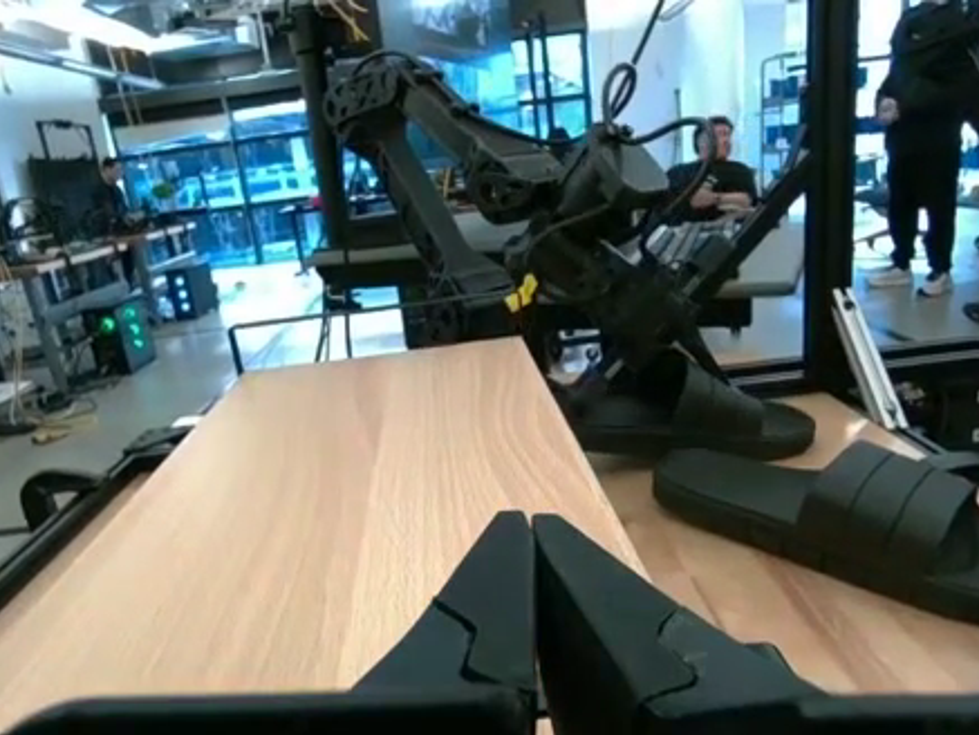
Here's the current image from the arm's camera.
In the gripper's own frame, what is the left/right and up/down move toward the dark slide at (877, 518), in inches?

Move the gripper 9.0 in right and 5.8 in down.

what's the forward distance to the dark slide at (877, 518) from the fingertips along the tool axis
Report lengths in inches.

Estimated 10.9 in.

